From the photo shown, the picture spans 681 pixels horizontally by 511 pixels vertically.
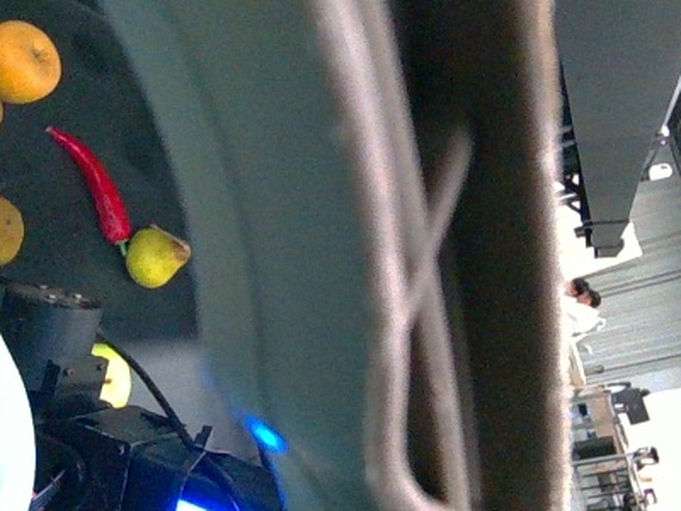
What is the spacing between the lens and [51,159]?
733 millimetres

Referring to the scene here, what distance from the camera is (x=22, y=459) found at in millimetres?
218

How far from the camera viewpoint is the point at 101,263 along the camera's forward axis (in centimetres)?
76.0

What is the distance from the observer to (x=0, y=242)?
59.7 cm

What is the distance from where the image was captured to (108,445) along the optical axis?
0.385 m

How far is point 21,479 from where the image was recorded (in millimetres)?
216
